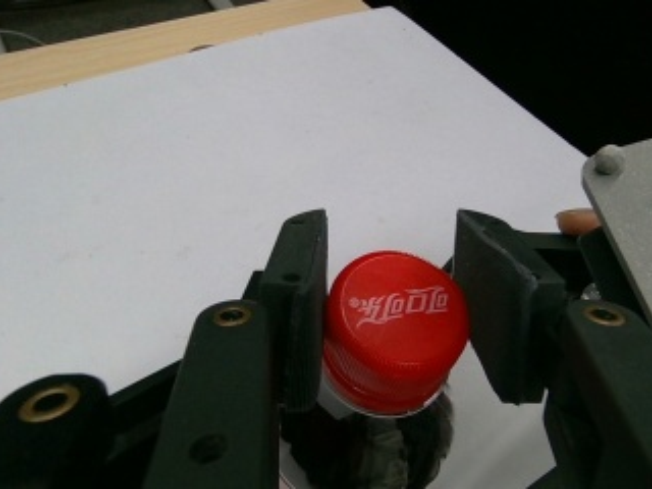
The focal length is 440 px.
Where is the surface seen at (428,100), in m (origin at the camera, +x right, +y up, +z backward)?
(0.110, 0.152, -0.460)

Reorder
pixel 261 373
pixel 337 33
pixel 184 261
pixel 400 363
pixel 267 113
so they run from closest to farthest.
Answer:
pixel 261 373 < pixel 400 363 < pixel 184 261 < pixel 267 113 < pixel 337 33

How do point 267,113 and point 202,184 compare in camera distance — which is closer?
point 202,184

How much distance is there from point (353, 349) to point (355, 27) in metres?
0.515

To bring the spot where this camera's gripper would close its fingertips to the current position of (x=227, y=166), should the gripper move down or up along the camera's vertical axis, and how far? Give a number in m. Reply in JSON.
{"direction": "up", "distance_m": 0.072}

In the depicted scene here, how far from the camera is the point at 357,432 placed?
0.128 metres

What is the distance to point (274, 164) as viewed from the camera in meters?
0.383

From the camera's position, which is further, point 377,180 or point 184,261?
point 377,180

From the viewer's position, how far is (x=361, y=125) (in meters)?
0.424

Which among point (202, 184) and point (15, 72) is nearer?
point (202, 184)

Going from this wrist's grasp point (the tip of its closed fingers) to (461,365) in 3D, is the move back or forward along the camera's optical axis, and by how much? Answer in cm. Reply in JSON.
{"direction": "forward", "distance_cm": 18.4}

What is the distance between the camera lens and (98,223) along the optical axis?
33.1cm

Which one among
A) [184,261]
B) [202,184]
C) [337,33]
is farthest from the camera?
[337,33]

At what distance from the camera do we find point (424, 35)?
1.758ft

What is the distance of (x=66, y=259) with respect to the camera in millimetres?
312

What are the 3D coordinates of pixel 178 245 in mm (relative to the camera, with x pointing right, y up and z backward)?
(-106, -1, -327)

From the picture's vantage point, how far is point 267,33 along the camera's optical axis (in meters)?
0.492

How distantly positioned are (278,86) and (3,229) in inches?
10.23

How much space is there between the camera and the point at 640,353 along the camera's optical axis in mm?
60

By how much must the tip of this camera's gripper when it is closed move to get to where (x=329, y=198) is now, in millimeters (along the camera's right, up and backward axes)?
(-16, 44, -256)

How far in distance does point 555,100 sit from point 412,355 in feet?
2.296

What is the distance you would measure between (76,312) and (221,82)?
9.96 inches

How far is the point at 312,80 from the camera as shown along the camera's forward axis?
0.454 m

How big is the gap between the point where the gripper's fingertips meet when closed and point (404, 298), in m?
0.017

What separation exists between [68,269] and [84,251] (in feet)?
0.053

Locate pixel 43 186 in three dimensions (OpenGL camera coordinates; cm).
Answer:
(-21.0, 4.3, -34.4)

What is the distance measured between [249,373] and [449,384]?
0.255 meters
